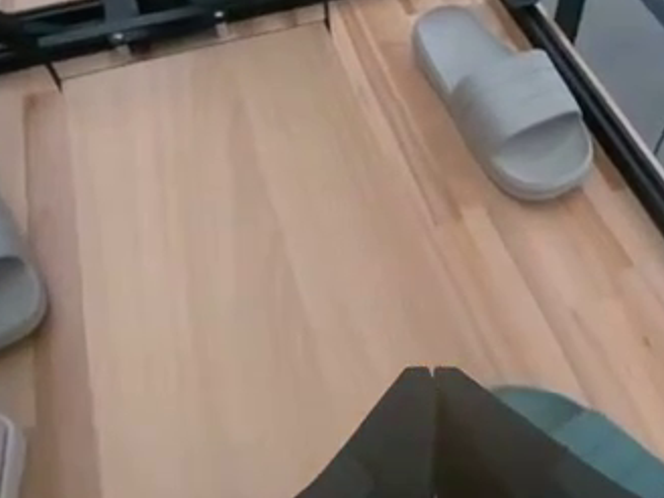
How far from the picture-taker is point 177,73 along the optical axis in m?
0.478

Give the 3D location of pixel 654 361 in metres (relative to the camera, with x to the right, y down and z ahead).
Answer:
(0.246, 0.085, 0.480)

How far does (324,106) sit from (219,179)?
0.295 ft

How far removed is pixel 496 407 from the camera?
86 millimetres

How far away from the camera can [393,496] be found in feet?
0.205

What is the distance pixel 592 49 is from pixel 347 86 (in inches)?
67.61

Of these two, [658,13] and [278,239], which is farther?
[658,13]

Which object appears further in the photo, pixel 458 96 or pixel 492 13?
pixel 492 13

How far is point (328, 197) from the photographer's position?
0.406 meters

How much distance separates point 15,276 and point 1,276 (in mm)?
10

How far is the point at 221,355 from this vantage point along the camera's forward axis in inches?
13.79

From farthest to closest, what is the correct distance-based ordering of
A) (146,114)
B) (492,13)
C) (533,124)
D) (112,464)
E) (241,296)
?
(492,13) → (533,124) → (146,114) → (241,296) → (112,464)

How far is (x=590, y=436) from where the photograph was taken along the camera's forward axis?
0.408 m

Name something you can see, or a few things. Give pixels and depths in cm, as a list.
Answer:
- teal slide (596, 442): 40.3 cm

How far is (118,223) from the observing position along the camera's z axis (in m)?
0.407

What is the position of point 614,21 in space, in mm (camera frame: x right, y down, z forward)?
(873, -703, 1990)

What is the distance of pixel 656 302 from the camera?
1.665 ft

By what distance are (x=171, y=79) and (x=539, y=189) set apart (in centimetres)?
30.9
